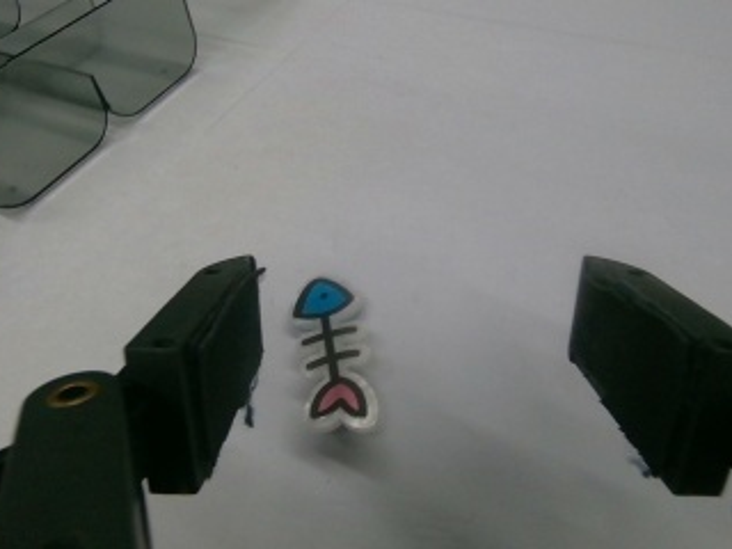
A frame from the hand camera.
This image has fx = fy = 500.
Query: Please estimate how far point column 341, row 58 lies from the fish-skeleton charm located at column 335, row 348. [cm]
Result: 16.4 cm
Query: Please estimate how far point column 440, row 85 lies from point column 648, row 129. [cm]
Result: 8.7 cm
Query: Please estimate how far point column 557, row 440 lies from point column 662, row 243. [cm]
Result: 8.0 cm
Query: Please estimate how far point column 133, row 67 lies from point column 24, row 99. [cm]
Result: 4.8 cm
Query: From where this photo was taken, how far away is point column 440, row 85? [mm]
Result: 220 mm
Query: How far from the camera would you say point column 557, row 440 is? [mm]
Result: 121 mm
